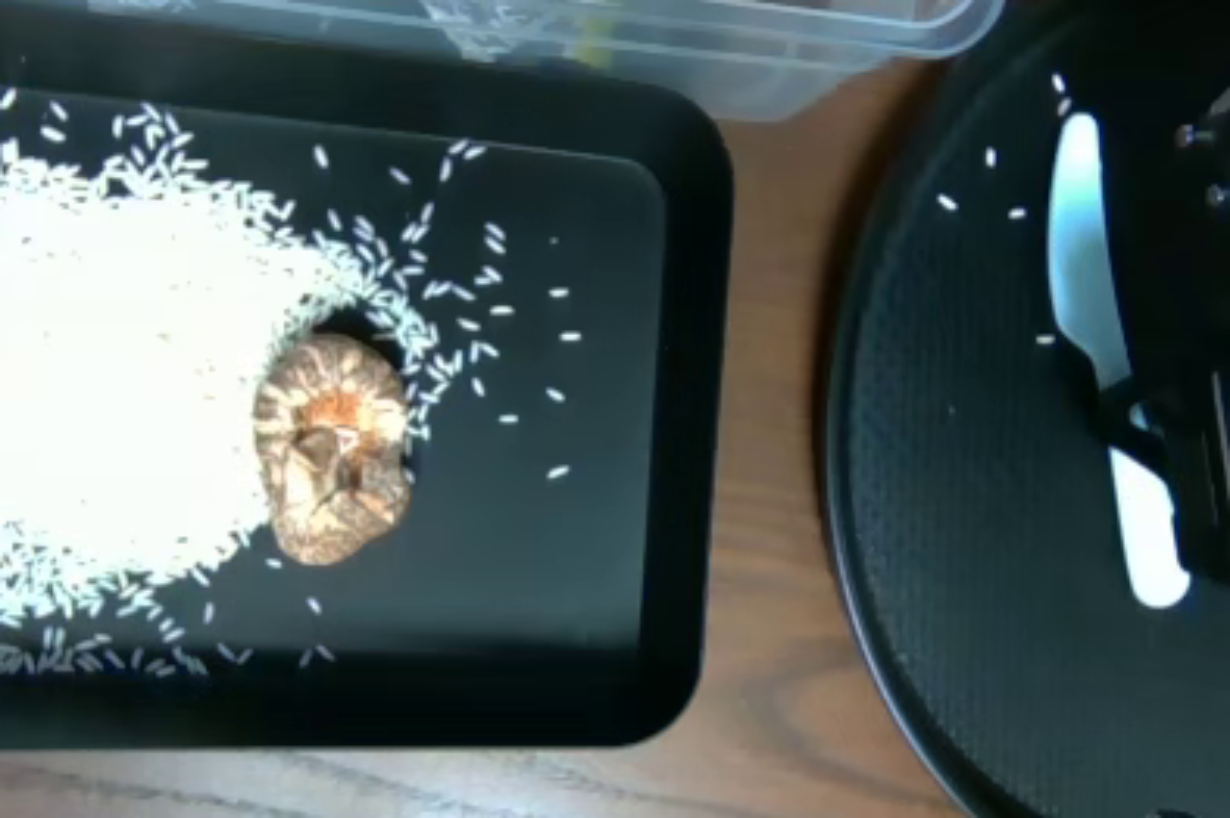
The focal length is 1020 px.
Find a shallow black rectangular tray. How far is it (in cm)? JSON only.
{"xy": [516, 616], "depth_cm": 32.3}
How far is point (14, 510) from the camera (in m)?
0.287
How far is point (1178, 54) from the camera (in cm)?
35.1
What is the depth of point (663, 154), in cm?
30.7
